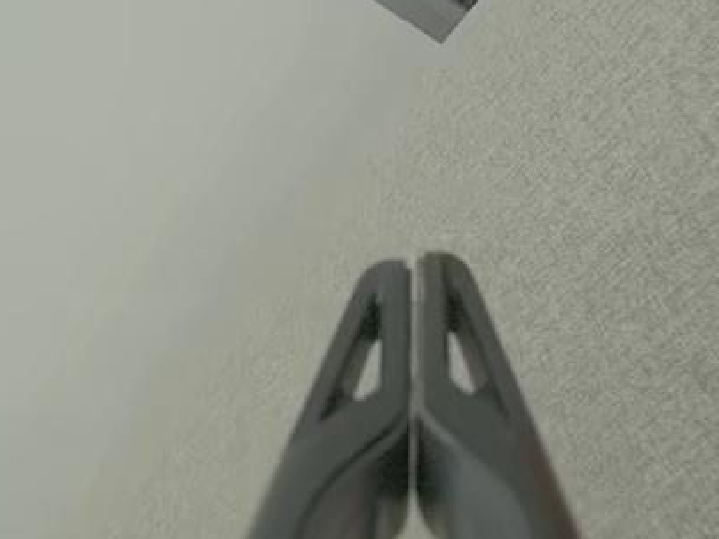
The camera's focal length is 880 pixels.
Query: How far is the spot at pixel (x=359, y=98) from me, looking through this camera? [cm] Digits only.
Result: 74.7
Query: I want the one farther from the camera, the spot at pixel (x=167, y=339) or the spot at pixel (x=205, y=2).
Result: spot at pixel (x=167, y=339)
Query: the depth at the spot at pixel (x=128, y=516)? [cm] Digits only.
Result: 46.7
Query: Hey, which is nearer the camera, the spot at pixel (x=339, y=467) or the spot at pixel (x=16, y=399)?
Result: spot at pixel (x=339, y=467)
